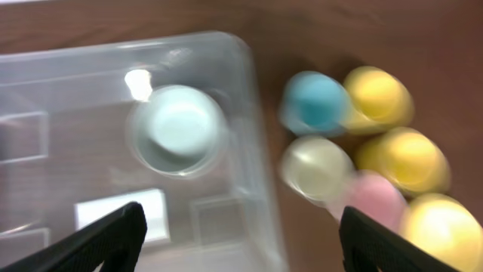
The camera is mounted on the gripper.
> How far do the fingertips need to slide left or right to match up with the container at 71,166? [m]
The lateral shift required before the jaws line up with the container at 71,166 is 0.252 m left.
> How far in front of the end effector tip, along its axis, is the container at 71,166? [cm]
Projected onto the approach axis, the distance from the fingertips to the container at 71,166 comes to 23.6 cm.
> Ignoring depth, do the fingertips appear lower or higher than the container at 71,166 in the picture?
In the picture, the fingertips appear lower than the container at 71,166.
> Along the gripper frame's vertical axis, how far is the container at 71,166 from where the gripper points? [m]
In the gripper's own frame, the vertical correction needed to align with the container at 71,166 is 0.122 m down.
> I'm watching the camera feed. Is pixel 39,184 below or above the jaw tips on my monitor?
In the 2D image, pixel 39,184 is above the jaw tips.
